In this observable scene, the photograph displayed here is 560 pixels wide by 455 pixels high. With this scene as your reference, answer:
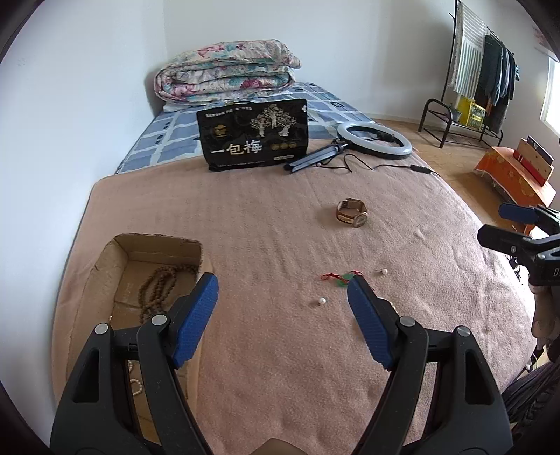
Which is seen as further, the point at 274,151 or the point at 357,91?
the point at 357,91

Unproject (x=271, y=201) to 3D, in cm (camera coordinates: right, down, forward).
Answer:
(-1.8, -3.7, 40.9)

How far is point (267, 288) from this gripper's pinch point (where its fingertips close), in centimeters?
16.8

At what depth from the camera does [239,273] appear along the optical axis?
30.1 cm

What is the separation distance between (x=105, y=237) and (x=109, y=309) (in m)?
0.174

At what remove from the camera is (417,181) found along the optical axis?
1.553ft

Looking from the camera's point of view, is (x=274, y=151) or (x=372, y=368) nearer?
(x=372, y=368)

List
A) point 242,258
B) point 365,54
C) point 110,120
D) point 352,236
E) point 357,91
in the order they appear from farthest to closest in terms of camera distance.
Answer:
point 357,91 > point 365,54 > point 110,120 > point 352,236 > point 242,258

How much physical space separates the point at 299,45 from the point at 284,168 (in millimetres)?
1342

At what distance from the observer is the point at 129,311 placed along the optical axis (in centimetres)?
23.5

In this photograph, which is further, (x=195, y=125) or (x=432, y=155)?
(x=432, y=155)

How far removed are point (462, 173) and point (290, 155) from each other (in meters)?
1.528

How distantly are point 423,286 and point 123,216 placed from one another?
0.580m

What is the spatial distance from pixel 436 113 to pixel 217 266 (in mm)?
2112

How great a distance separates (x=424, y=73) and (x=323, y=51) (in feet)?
3.608

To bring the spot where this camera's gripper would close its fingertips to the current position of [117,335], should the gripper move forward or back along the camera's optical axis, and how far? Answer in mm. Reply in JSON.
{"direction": "back", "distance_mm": 70}

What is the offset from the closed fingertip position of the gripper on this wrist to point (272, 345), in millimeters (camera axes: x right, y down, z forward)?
(-10, 116, 99)

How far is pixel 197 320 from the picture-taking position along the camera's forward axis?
0.277 ft

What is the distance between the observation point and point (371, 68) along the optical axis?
4.462ft

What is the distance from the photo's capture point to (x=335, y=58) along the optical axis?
127.6 cm

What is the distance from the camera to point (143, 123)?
768 mm

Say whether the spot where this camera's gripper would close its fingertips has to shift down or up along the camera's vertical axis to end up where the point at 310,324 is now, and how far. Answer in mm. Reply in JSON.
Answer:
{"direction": "down", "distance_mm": 96}

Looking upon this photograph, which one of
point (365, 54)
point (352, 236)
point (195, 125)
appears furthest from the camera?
point (365, 54)

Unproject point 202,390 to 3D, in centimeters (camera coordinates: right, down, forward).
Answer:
(-9.2, 20.1, 18.4)

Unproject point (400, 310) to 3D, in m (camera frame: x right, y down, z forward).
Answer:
(0.171, 0.127, 0.254)

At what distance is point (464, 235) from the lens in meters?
0.347

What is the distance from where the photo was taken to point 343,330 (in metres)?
0.242
